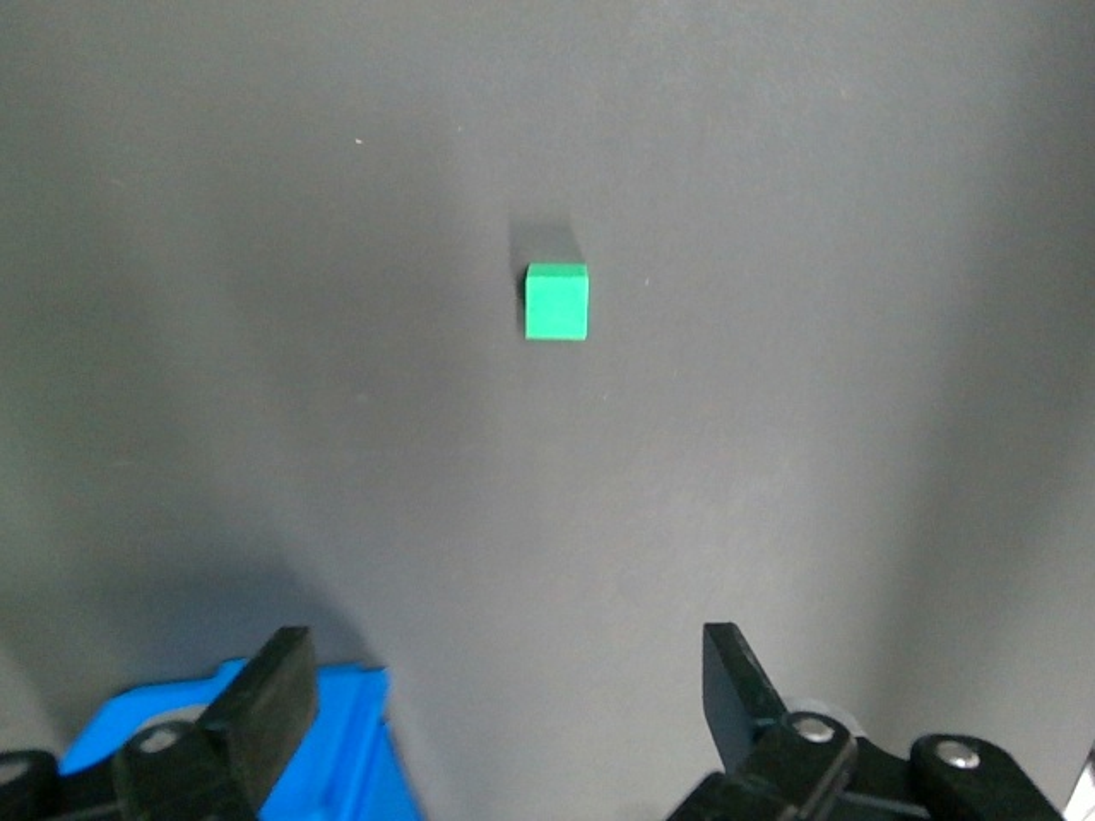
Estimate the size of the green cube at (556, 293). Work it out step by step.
Physical size ≈ 4.5 cm
Edges: (556, 264), (556, 339)
Size in pixels = 339 - 264 = 75 px
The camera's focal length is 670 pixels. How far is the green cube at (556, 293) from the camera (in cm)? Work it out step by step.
Depth = focal length × physical size / size in pixels = 670 × 4.5 / 75 = 40.2 cm
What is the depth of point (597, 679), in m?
0.558
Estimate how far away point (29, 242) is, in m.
0.403
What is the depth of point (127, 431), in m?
0.459
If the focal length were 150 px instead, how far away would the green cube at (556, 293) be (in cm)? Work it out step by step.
Depth = focal length × physical size / size in pixels = 150 × 4.5 / 75 = 9.0 cm
